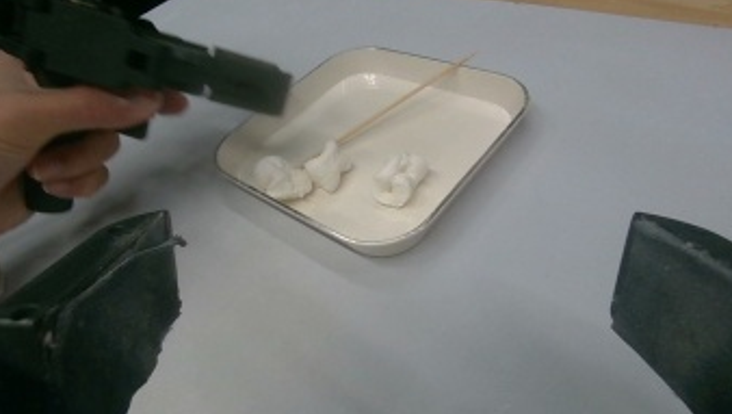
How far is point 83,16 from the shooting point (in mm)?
199

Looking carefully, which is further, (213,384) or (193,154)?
(193,154)

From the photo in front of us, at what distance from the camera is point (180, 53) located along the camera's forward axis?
0.225 metres

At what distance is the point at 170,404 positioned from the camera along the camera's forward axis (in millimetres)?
194

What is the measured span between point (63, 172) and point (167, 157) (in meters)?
0.100

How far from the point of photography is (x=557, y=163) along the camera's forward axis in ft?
0.830

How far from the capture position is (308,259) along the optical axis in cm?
23.7

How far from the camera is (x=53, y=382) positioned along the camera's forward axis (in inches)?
2.19

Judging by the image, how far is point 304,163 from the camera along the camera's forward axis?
0.288m

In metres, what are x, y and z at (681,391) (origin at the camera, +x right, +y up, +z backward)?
(0.050, -0.029, -0.077)

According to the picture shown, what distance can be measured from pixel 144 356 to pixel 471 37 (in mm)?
344

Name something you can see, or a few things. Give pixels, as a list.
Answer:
- tray (492, 126)

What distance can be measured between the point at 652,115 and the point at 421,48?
0.554 ft

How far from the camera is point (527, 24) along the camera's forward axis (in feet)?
1.185

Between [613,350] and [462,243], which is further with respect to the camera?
[462,243]

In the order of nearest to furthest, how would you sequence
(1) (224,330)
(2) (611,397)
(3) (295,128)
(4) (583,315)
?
(2) (611,397) < (4) (583,315) < (1) (224,330) < (3) (295,128)

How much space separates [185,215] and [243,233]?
4.5 centimetres

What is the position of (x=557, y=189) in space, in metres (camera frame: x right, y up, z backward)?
(0.096, 0.009, -0.240)
